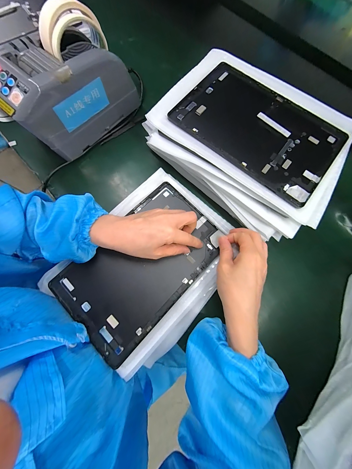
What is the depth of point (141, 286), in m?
0.290
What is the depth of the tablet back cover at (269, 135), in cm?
29.8
